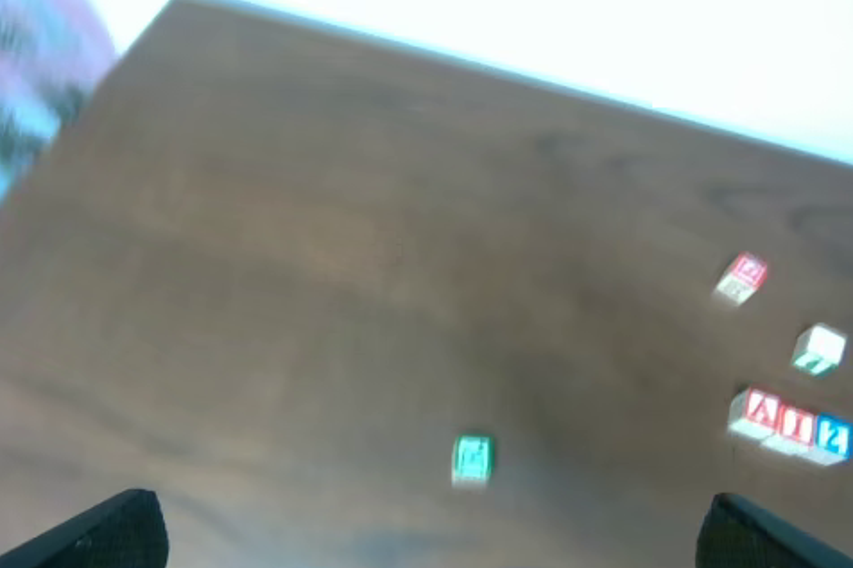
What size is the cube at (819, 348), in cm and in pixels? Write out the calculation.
Physical span ~ 4.4 cm
Edge pixels: (808, 372), (830, 328)
Span in the image = sqrt((830 - 808)**2 + (372 - 328)**2) = 49 px
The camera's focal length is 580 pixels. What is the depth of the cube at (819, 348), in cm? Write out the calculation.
Distance from the camera = focal length * physical span / span in the image = 580 * 4.4 / 49 = 52.1 cm
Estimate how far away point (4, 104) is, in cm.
84.5
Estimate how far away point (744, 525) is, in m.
0.083
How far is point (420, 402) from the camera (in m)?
0.525
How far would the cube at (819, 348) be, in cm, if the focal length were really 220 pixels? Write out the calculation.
Distance from the camera = focal length * physical span / span in the image = 220 * 4.4 / 49 = 19.8 cm
